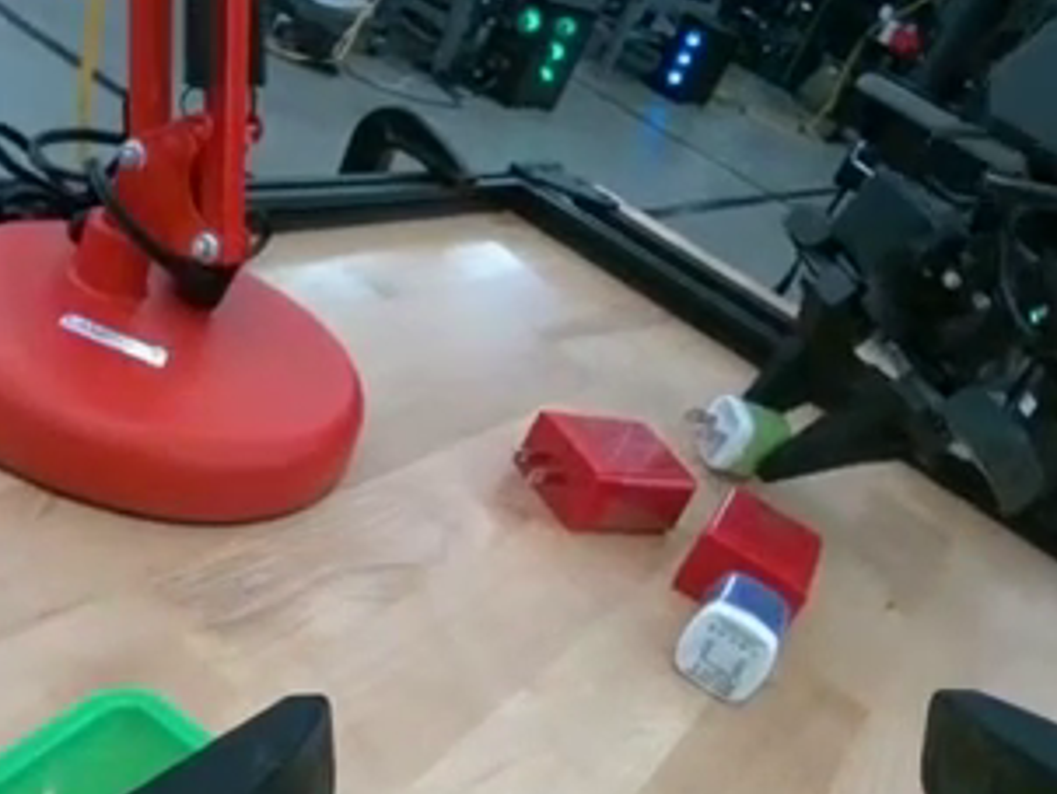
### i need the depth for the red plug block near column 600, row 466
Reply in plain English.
Depth: 42.3 cm.

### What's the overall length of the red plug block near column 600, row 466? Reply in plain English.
My estimate is 7.1 cm.

